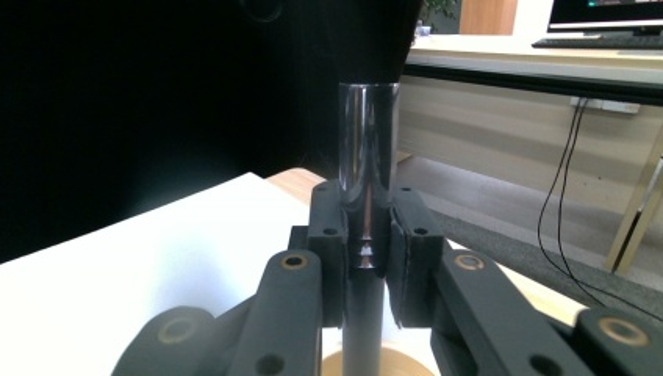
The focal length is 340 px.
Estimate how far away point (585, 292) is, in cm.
117.3
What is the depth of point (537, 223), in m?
1.499
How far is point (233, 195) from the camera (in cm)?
54.1
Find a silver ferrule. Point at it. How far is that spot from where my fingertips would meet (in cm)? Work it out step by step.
Where the fingertips would meet: pixel (357, 206), depth ≈ 11.2 cm
Silver ferrule: pixel (369, 99), depth ≈ 7.5 cm
Forward = object depth - fingertip depth = 7.5 - 11.2 = -3.7 cm
Right of the fingertips ≈ 0.0 cm
Down from the fingertips ≈ -2.6 cm
Total distance = √(forward² + right² + down²) = √((-3.7)² + 0.0² + (-2.6)²) = 4.5 cm
